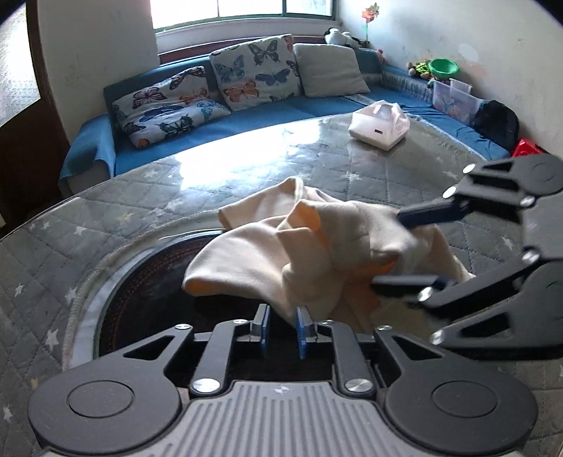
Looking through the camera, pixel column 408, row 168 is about 14 in away.
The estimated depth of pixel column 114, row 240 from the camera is 11 in.
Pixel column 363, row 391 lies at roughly 2 in from the camera.
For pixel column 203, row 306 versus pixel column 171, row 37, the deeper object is pixel column 171, row 37.
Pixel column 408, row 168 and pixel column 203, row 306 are 14 in apart.
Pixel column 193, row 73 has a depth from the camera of 51 in.
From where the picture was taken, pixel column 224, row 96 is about 57 in away.
